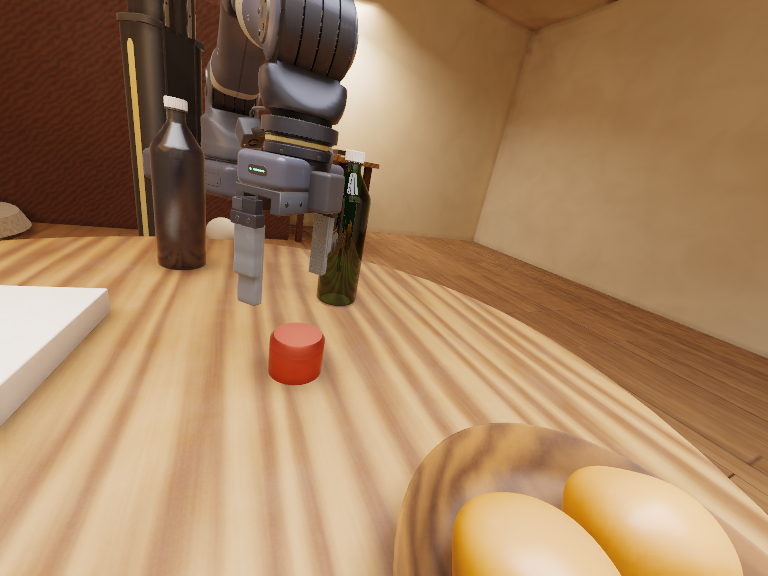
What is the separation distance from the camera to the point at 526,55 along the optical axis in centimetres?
399.2

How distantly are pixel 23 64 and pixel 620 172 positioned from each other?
460.1 centimetres

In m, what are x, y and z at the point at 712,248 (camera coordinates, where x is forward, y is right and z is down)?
(2.463, 2.589, -0.311)

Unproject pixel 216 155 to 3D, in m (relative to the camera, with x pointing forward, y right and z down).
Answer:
(0.768, -0.412, -0.326)

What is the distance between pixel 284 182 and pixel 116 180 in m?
2.78

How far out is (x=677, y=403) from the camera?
1424mm

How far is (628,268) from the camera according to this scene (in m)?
2.98

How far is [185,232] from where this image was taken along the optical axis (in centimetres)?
58.3

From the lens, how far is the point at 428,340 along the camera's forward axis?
0.52 metres

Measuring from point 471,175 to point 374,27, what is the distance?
6.803ft

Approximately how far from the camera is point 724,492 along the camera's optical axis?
32.6 centimetres

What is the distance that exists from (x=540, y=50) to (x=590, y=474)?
16.473 ft

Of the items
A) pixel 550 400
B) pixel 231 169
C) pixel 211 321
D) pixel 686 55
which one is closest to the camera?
pixel 550 400

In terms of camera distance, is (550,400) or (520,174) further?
(520,174)

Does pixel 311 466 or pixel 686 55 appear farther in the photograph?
pixel 686 55

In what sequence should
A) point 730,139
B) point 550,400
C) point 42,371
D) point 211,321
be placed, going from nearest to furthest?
point 42,371
point 550,400
point 211,321
point 730,139

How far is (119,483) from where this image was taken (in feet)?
0.75

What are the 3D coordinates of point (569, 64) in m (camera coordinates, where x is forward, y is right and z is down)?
(3.492, 2.072, -2.497)

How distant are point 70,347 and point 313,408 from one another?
0.28m

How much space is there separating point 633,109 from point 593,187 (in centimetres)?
72.6

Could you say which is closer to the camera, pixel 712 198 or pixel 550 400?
pixel 550 400

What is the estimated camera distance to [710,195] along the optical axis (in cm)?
247.4

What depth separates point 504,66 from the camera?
394.6 cm
